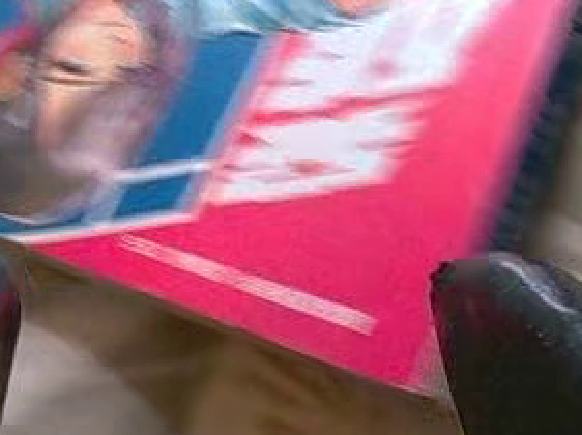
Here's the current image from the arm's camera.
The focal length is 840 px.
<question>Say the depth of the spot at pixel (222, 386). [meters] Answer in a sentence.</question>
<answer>The spot at pixel (222, 386) has a depth from the camera of 0.149 metres.</answer>
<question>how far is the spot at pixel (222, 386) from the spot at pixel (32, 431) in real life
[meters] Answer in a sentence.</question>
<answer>The distance separating the spot at pixel (32, 431) and the spot at pixel (222, 386) is roughly 0.042 metres.</answer>
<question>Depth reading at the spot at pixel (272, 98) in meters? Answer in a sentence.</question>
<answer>The spot at pixel (272, 98) sits 0.154 metres from the camera.</answer>
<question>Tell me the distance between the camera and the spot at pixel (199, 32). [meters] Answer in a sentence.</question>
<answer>Seen from the camera, the spot at pixel (199, 32) lies at a depth of 0.166 metres.</answer>
